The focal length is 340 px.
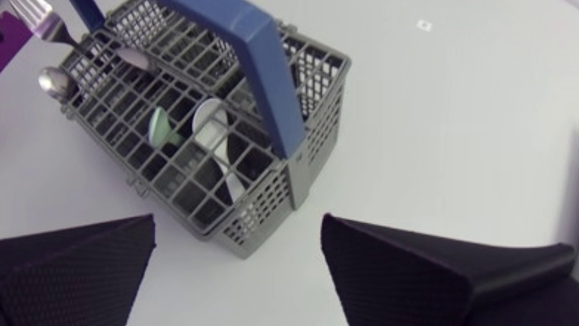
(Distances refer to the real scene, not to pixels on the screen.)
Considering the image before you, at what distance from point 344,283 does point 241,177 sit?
0.105 meters

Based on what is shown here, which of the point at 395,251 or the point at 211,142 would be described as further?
the point at 211,142

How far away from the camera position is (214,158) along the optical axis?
0.192 m

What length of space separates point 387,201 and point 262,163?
0.151m

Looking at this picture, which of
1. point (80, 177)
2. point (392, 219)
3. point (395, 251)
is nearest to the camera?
point (395, 251)

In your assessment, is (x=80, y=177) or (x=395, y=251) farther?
(x=80, y=177)

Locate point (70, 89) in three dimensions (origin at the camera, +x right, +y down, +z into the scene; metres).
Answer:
(-0.172, -0.057, 0.219)

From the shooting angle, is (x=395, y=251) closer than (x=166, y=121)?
Yes

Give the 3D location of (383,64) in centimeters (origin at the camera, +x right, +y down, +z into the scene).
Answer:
(10.7, -10.8, 35.4)

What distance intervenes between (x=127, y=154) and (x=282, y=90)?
123 mm

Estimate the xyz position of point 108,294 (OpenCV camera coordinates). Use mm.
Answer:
(-43, 34, 69)

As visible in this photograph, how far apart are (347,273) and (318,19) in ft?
1.186

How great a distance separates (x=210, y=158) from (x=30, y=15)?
182 millimetres

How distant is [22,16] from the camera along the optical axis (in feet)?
0.576

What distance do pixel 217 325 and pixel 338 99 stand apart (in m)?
0.210

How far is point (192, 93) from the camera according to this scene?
215 millimetres

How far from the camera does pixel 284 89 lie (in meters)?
0.144

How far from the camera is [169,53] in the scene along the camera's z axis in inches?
8.97

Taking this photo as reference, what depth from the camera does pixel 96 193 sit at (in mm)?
319

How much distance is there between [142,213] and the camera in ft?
1.010

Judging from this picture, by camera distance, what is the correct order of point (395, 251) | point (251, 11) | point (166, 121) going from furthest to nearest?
point (166, 121) > point (251, 11) > point (395, 251)

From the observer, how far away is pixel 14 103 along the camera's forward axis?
1.281 feet

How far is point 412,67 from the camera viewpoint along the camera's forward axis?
350 millimetres
